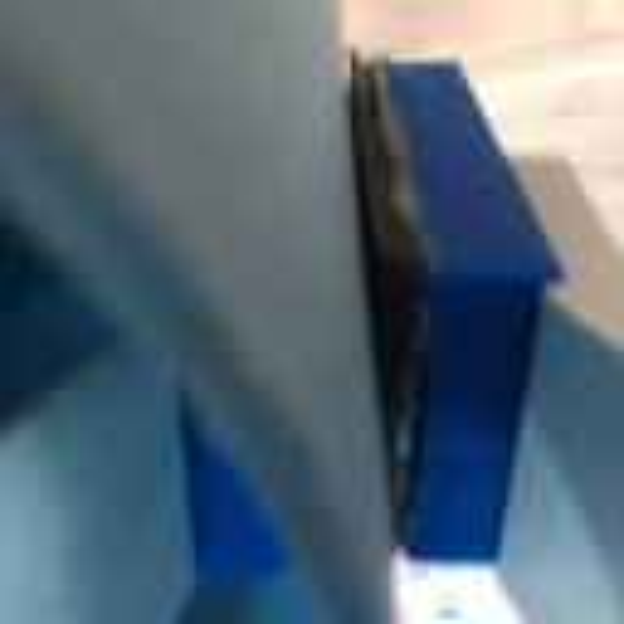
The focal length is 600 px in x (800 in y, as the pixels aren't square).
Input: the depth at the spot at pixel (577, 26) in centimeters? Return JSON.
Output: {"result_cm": 31.8}
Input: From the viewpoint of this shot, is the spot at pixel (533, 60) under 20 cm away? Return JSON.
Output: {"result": false}
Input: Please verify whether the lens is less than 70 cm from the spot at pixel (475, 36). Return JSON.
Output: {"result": true}
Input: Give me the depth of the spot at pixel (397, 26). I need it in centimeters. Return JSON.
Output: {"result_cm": 31.3}
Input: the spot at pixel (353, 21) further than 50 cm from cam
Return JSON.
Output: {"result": false}
